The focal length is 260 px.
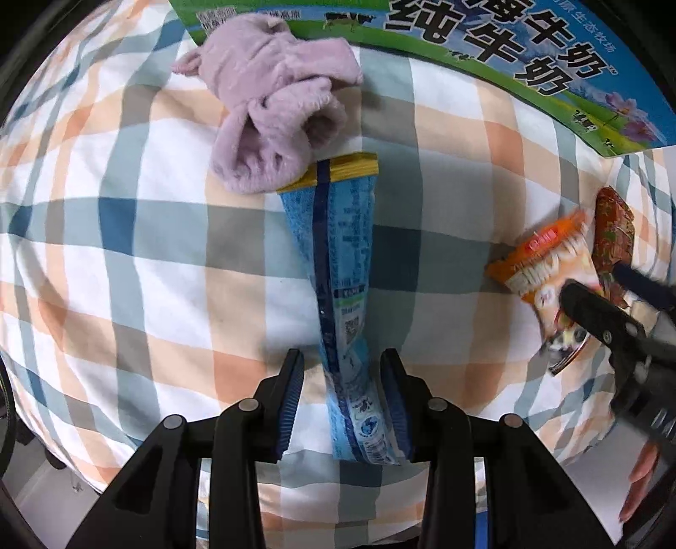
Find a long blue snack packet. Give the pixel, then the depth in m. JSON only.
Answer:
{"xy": [338, 270], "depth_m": 0.098}

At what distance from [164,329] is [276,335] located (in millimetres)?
58

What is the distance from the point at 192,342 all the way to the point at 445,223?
133 mm

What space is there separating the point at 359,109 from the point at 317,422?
157 mm

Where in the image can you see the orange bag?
(545, 262)

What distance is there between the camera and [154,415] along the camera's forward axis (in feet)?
0.373

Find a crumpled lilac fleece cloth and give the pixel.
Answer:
(274, 106)

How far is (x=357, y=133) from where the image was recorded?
100mm

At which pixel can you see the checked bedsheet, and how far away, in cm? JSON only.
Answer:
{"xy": [126, 254], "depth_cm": 9.5}

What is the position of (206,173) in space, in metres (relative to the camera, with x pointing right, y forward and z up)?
(-0.059, 0.095, 0.049)

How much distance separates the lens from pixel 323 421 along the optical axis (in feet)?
0.412

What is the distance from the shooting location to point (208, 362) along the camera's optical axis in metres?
0.113

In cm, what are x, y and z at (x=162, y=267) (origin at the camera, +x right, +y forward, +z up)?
(-8.0, 9.7, 0.8)

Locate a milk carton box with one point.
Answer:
(486,54)

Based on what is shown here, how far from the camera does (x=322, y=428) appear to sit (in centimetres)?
12.6

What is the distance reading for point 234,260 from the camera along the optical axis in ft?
0.342

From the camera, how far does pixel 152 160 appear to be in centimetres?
8.8

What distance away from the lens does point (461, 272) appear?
0.387 feet

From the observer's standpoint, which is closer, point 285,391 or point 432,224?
point 285,391

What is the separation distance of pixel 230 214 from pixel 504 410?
0.206 m

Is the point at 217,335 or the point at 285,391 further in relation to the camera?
the point at 217,335
